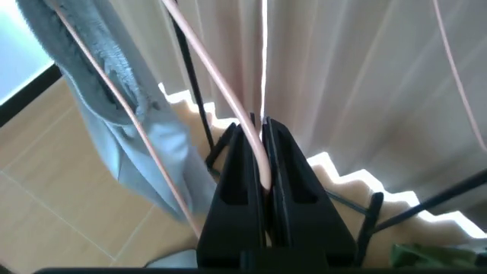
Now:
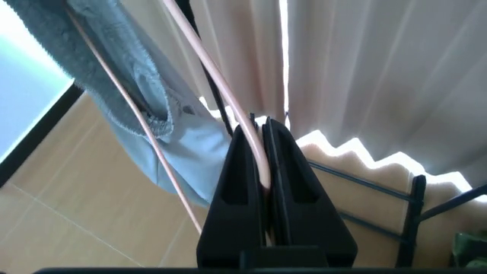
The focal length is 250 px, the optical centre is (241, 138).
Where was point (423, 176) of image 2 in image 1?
[381, 193]
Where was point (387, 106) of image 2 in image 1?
[354, 124]
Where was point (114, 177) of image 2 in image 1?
[87, 160]
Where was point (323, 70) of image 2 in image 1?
[299, 82]
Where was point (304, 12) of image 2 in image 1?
[283, 26]
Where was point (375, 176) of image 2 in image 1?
[339, 191]
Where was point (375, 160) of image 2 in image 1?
[340, 175]
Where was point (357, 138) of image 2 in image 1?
[326, 153]
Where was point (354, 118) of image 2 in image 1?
[324, 131]
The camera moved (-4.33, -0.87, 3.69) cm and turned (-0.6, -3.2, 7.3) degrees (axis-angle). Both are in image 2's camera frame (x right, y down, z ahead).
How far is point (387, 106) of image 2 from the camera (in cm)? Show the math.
In image 1: (354, 124)
Lens distortion: small
Without the rotation = (354, 124) rotated by (0.6, 3.2, -7.3) degrees = (368, 105)
Shift in x = 368 - 387 = -19 px
Pixels from centre = 368 - 241 = 127 px
Depth = (focal length * move right - pixels from centre * move ahead) / shift = (250 * (-4.33) - 127 * 3.69) / (-19) = (-1082.5 - 468.63) / (-19) = -1551.13 / (-19) = 81.6 cm
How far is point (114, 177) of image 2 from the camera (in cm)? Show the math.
In image 1: (87, 160)
Lens distortion: small
Without the rotation = (87, 160) rotated by (0.6, 3.2, -7.3) degrees = (109, 175)
Shift in x = 109 - 114 = -5 px, too small to triangulate
Depth by eye: about 122.6 cm
